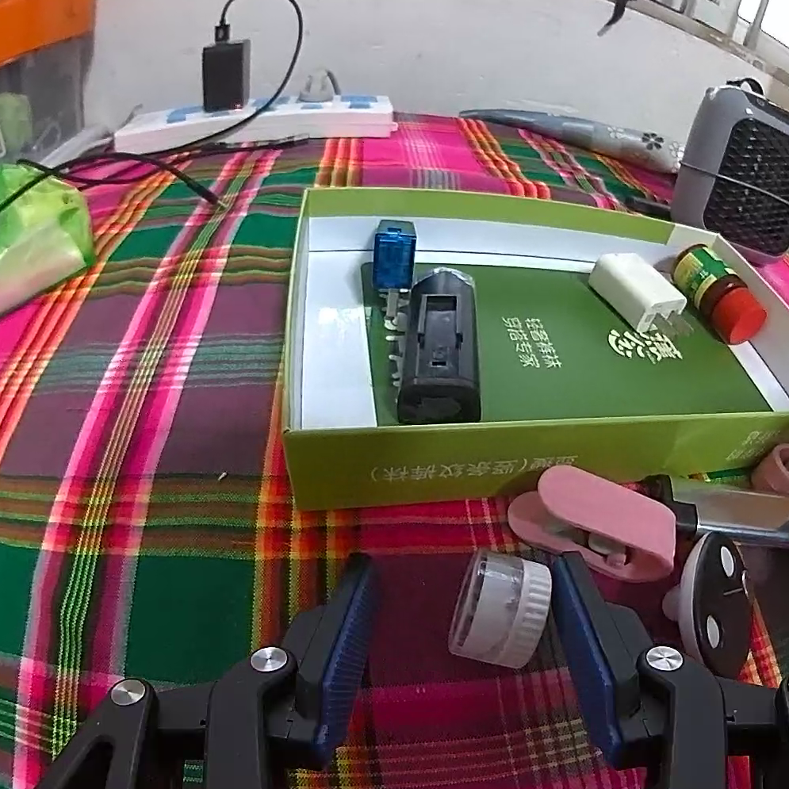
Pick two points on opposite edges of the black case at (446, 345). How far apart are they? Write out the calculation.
Physical span ≈ 2.4 cm
Edge pixels: (403, 347), (477, 345)
Span in pixels = √((477 - 403)² + (347 - 345)²) = 74 px
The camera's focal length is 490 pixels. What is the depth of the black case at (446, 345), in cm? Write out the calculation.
Depth = focal length · physical span / span in pixels = 490 · 2.4 / 74 = 15.9 cm
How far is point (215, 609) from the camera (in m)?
0.11
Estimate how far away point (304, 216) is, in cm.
18.4
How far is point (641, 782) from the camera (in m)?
0.10
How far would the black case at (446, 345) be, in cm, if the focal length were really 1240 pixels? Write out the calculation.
Depth = focal length · physical span / span in pixels = 1240 · 2.4 / 74 = 40.2 cm
